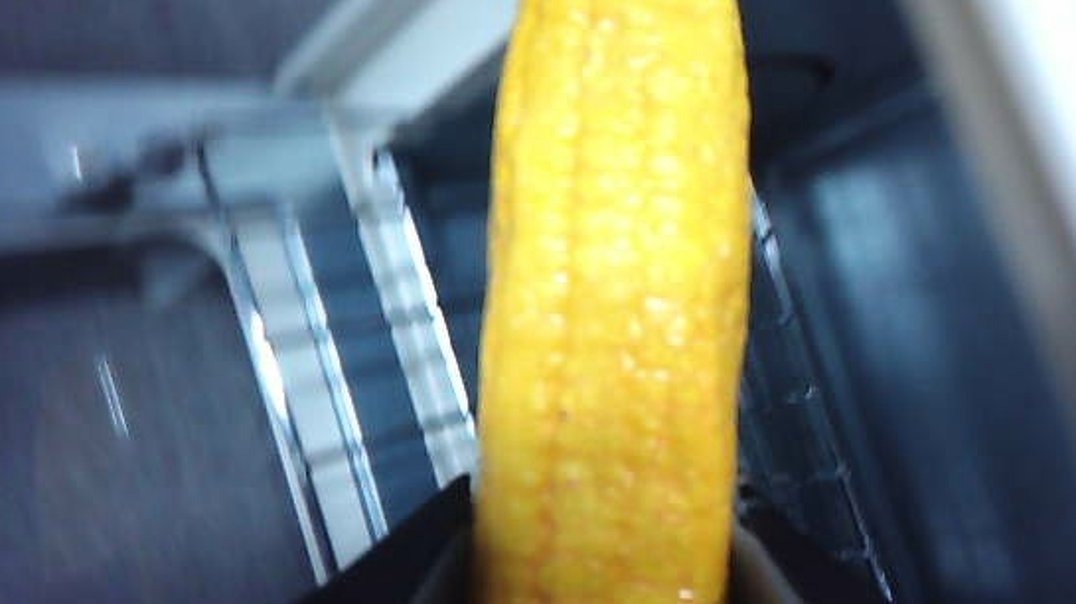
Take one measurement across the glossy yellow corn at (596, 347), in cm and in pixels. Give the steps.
Real span ≈ 3.1 cm
Edge pixels: (482, 339), (740, 359)
Apparent span = √((740 − 482)² + (359 − 339)²) = 259 px
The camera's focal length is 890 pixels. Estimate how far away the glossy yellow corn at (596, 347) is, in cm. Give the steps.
Distance = focal length × real span ÷ apparent span = 890 × 3.1 ÷ 259 = 10.7 cm
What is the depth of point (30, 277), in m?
0.204
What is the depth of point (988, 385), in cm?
33.2
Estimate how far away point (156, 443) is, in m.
0.212
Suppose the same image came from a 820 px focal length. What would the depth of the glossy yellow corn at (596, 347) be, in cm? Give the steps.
Distance = focal length × real span ÷ apparent span = 820 × 3.1 ÷ 259 = 9.8 cm
